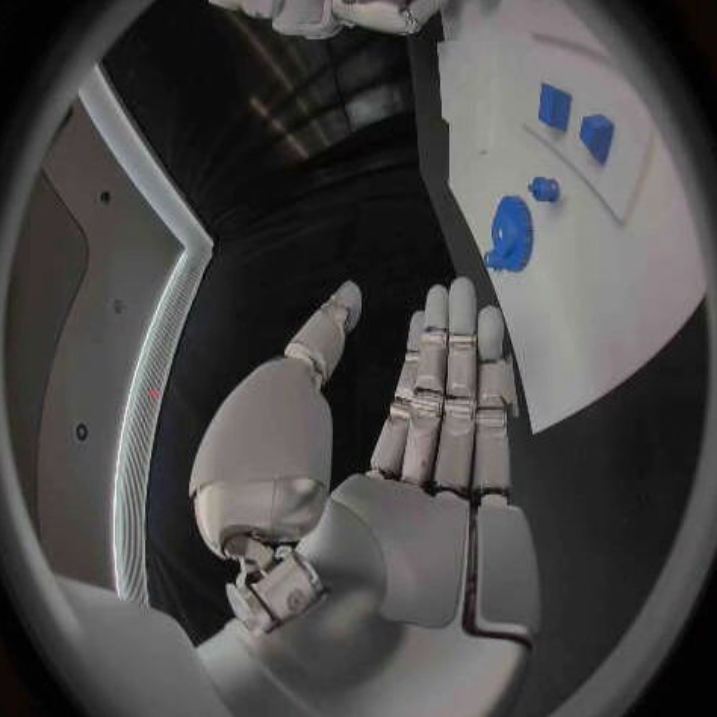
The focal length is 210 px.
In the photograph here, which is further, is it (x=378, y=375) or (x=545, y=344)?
(x=378, y=375)

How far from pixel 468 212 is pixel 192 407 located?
1.416 m

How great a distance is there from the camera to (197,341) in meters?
1.145

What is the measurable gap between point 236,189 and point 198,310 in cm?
74.6

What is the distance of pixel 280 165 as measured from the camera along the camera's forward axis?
40.50 inches

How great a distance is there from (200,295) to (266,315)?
0.856 metres

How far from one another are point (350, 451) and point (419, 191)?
3.406 feet

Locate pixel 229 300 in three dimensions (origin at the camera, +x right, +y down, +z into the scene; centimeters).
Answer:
(-80.7, -29.2, 113.3)

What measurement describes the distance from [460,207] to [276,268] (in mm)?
1023

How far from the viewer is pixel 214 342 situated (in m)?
1.069

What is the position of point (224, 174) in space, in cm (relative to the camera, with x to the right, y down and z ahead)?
(-89.5, -98.4, 100.8)

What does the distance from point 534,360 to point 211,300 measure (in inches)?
64.49

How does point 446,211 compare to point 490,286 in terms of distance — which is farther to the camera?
point 446,211

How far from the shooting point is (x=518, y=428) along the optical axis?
0.703 feet

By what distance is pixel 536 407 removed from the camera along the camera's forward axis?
0.510ft

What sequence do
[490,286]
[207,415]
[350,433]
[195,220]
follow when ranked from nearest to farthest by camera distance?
[490,286], [350,433], [207,415], [195,220]

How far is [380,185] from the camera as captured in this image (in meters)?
1.019

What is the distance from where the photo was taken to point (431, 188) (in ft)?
1.484

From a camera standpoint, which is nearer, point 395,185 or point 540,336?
point 540,336

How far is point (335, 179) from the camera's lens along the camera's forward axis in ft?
3.653

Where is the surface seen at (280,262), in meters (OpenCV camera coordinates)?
(-0.434, -0.428, 1.065)

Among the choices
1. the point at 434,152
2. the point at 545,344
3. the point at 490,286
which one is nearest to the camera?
the point at 545,344

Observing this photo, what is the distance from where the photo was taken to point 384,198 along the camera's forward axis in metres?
0.973
